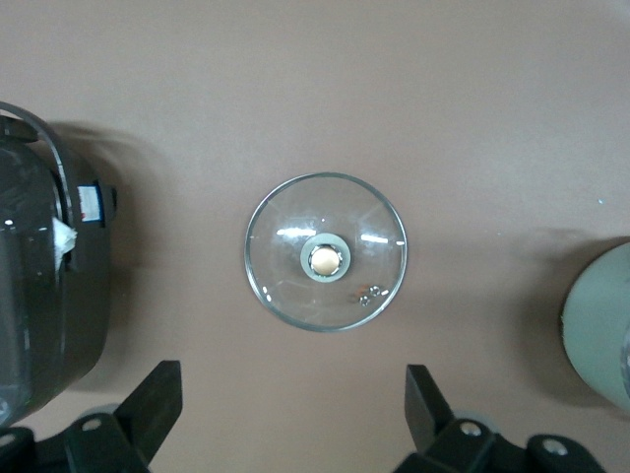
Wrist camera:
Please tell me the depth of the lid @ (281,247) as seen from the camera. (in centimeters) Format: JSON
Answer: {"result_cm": 57.4}
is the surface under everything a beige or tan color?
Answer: Yes, the surface is a plain beige-tan.
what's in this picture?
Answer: A view down past two black gripper fingers at a beige surface with a round clear lid in the middle, a dark glossy appliance on the left and a pale green rounded object on the right.
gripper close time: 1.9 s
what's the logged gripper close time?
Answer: 1.9 s
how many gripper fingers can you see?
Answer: Two
